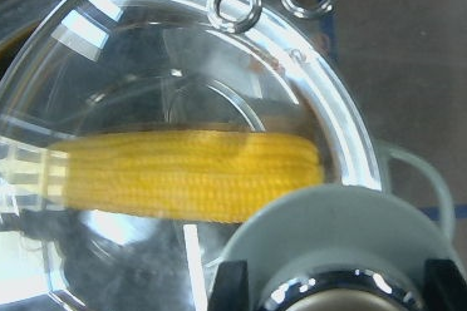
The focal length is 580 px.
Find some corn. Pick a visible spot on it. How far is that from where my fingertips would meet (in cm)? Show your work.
Where the fingertips would meet: pixel (335, 291), depth: about 16.0 cm
Corn: pixel (178, 174), depth: about 25.9 cm
Forward = object depth - fingertip depth = 25.9 - 16.0 = 9.9 cm
Right of the fingertips: about -6.3 cm
Down from the fingertips: about -1.5 cm
Total distance = sqrt(forward^2 + right^2 + down^2) = sqrt(9.9^2 + (-6.3)^2 + (-1.5)^2) = 11.8 cm
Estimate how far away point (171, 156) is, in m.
0.260
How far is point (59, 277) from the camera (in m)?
0.224
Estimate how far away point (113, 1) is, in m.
0.209
